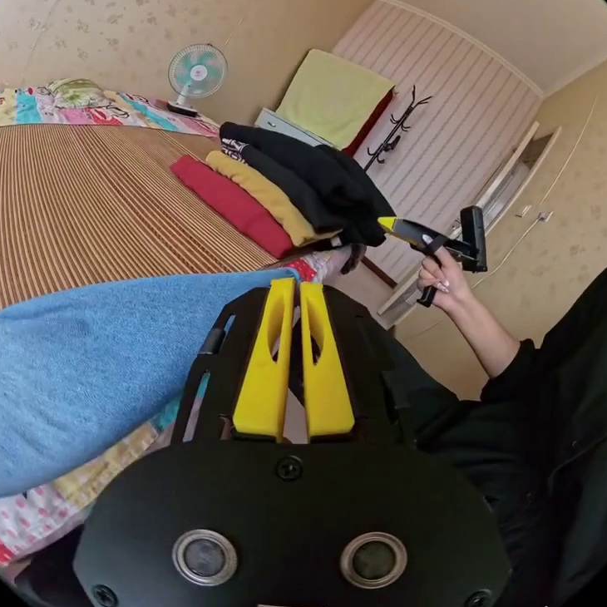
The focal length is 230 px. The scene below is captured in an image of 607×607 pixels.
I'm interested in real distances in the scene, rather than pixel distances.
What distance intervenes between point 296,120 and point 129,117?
199.3cm

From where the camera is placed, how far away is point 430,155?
7.128ft

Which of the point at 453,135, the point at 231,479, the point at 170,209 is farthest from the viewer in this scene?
the point at 453,135

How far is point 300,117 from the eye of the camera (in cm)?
209.2

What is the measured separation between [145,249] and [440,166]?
3.030 metres

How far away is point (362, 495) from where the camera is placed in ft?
0.142

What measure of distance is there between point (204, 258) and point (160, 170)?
0.390 m

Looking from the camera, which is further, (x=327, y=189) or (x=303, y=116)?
(x=303, y=116)

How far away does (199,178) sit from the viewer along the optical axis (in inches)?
20.13

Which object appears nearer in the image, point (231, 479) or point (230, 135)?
point (231, 479)

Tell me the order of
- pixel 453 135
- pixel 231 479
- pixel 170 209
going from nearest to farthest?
pixel 231 479 → pixel 170 209 → pixel 453 135

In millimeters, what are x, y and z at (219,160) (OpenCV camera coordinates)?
(-219, -367, 514)

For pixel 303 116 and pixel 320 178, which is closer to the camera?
pixel 320 178

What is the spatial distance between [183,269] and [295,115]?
2.681 m

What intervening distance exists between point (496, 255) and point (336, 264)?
123.3 centimetres

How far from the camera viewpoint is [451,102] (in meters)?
1.785

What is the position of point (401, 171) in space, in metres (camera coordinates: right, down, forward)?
(1.163, -1.538, 2.368)

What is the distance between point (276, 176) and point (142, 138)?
611 mm

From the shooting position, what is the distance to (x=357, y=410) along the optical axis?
0.068m

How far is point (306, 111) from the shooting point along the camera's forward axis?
2044mm

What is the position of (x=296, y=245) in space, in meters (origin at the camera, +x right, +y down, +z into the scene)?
(-0.017, -0.134, 0.535)

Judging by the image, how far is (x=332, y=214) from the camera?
57.1 centimetres

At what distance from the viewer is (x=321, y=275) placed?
2.144ft
